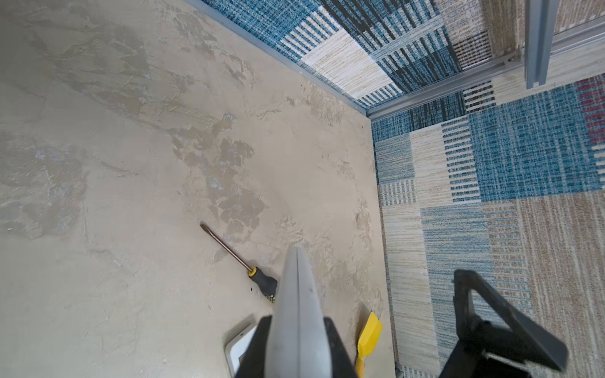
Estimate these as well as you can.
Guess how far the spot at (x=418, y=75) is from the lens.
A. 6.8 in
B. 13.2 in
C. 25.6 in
C
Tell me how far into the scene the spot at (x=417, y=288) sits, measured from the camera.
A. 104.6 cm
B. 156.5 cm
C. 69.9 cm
C
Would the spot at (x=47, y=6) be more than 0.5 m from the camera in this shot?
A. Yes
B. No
B
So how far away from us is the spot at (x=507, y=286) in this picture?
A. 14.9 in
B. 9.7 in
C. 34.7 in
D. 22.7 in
D
